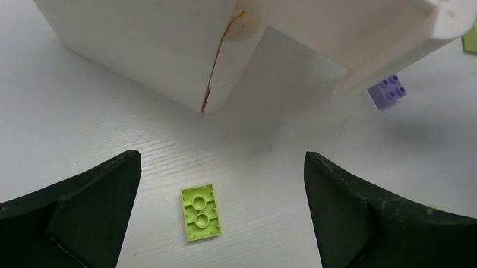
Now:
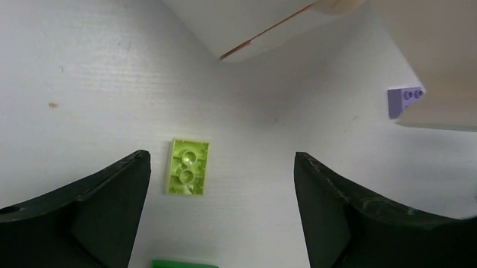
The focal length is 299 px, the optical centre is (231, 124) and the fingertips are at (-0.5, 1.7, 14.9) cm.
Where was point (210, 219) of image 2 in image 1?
[237, 257]
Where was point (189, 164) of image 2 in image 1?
[201, 208]
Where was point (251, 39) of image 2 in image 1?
[209, 83]
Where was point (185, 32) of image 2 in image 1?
[166, 101]
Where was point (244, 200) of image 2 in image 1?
[265, 229]
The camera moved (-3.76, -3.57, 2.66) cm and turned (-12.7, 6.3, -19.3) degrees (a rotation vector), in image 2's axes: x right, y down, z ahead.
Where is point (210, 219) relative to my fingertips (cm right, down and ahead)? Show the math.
In image 1: (237, 257)
Lens distortion: small
Corrected for the turn = (237, 257) rotated by (12.7, -6.3, 19.3) degrees = (174, 175)
Shift in y = 175 − 219 = -44 px
Pixels from centre = 175 − 124 = 51 px
Depth = (focal length × move down − pixels from centre × move ahead) / shift = (299 × (-3.57) − 51 × 2.66) / (-44) = (-1067.43 − 135.66) / (-44) = -1203.09 / (-44) = 27.3 cm
Right of the camera = (x − centre x) × depth / focal length = (210 − 231) × 27.3 / 299 = -1.9 cm
Down from the camera = (y − centre y) × depth / focal length = (219 − 124) × 27.3 / 299 = 8.7 cm
From the fingertips = (right, down, depth) − fingertips = (-1.9, 8.7, 27.3) − (-0.5, 1.7, 14.9) = (-1.4, 7.0, 12.4) cm
Would closing now pinch that exact spot? no
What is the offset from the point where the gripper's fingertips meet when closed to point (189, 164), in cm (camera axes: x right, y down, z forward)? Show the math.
In image 1: (201, 208)
Lens distortion: small
Corrected for the turn = (201, 208) rotated by (12.7, -6.3, 19.3) degrees = (154, 122)
Shift in y = 122 − 164 = -42 px
Pixels from centre = 122 − 124 = -2 px
Depth = (focal length × move down − pixels from centre × move ahead) / shift = (299 × (-3.57) − (-2) × 2.66) / (-42) = (-1067.43 − (-5.32)) / (-42) = -1062.11 / (-42) = 25.3 cm
Right of the camera = (x − centre x) × depth / focal length = (189 − 231) × 25.3 / 299 = -3.6 cm
Down from the camera = (y − centre y) × depth / focal length = (164 − 124) × 25.3 / 299 = 3.4 cm
From the fingertips = (right, down, depth) − fingertips = (-3.6, 3.4, 25.3) − (-0.5, 1.7, 14.9) = (-3.1, 1.7, 10.4) cm
Would closing now pinch that exact spot? no
